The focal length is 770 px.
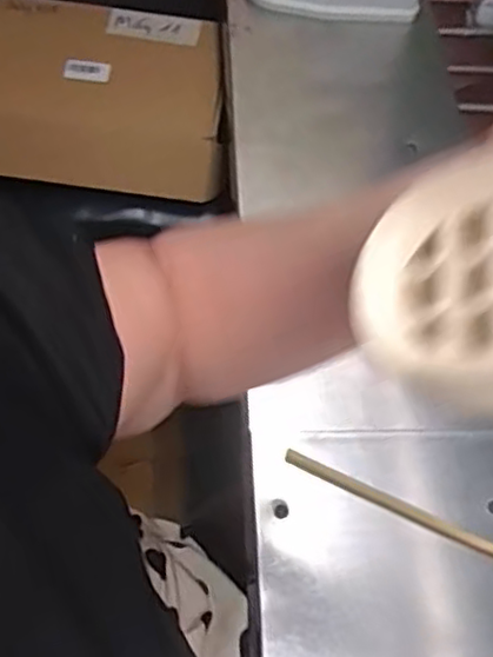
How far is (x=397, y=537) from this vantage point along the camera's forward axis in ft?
1.882

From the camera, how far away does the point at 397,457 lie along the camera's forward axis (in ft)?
1.982

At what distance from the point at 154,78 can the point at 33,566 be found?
67.3 cm

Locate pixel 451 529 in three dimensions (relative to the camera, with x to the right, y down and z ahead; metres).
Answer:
(0.149, 0.145, 0.579)

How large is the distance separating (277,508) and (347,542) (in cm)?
5.6

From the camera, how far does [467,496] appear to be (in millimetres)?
592

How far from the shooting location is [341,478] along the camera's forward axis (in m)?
0.591

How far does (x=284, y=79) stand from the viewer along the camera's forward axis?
761 millimetres

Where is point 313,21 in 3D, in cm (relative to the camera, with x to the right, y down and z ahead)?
(7.5, -34.3, 83.5)

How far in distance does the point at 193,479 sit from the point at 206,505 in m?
0.049

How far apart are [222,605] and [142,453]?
2.540 feet

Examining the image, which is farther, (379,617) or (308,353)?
(379,617)

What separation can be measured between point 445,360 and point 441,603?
1.250 feet

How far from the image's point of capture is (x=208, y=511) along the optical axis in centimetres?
132.9

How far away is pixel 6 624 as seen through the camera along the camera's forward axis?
28.0 cm

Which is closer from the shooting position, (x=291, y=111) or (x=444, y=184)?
(x=444, y=184)

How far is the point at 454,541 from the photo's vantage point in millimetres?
573

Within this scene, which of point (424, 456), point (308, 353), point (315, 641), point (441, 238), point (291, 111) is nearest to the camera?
point (441, 238)

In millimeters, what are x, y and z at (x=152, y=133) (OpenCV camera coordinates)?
(-102, -211, 815)

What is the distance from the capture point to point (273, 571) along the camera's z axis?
563 mm

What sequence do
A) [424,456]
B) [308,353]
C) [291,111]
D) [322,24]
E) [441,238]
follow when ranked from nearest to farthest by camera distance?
[441,238] → [308,353] → [424,456] → [291,111] → [322,24]

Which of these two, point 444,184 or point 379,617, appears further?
point 379,617

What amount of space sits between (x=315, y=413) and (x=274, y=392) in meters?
0.036
